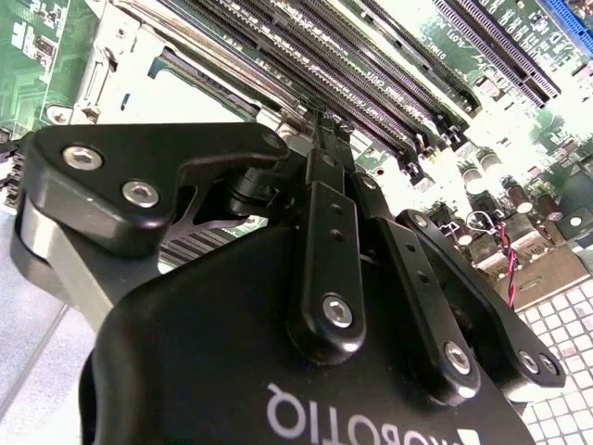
In this picture, how far from the camera is the surface at column 241, row 322?
1. 1.6 in
2. 2.6 in
2
Tell me by how much the surface at column 28, row 24 is farther from the camera than the surface at column 323, row 288.
1. 2.3 in
2. 3.9 in
1
Tell me which of the surface at column 224, row 308 and the surface at column 490, row 212 sits nearer to the lens.
1. the surface at column 224, row 308
2. the surface at column 490, row 212
1
what is distance between the surface at column 490, row 212 and the surface at column 224, row 308
1. 1.5 in
2. 3.5 in
3. 5.4 in
4. 2.3 in
3
How long would a straight line from the surface at column 248, row 281 to the surface at column 396, row 361 be?
1. 1.4 in
2. 2.3 in
3. 0.8 in
1
